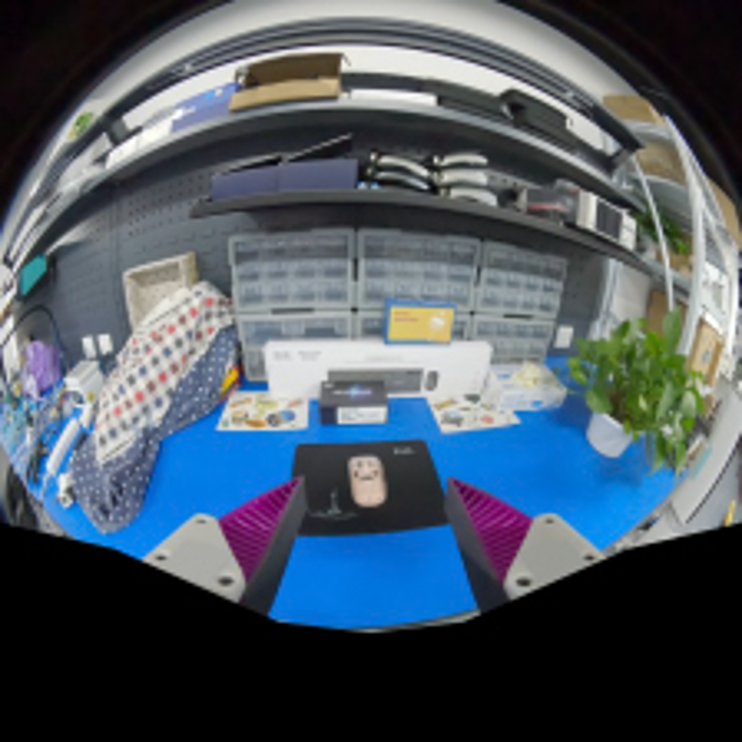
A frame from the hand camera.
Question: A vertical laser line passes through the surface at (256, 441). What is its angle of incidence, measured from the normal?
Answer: 0 degrees

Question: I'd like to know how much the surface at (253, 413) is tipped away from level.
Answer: 1 degree

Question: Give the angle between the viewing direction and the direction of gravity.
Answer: 60 degrees

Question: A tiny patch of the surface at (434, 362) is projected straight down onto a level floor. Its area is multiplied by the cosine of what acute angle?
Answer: 88 degrees

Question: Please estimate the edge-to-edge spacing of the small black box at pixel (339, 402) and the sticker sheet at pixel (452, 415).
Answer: 114 mm

